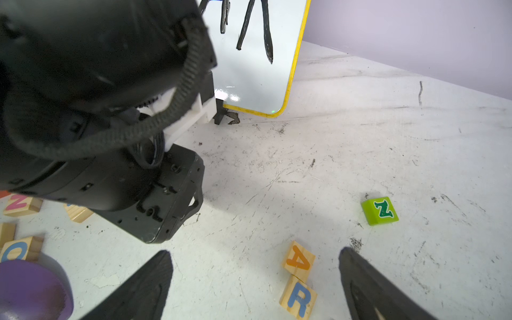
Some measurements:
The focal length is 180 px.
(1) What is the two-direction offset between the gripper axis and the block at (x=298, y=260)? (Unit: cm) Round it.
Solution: 5 cm to the right, then 10 cm down
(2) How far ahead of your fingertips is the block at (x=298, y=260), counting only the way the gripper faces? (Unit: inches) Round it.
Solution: 3 in
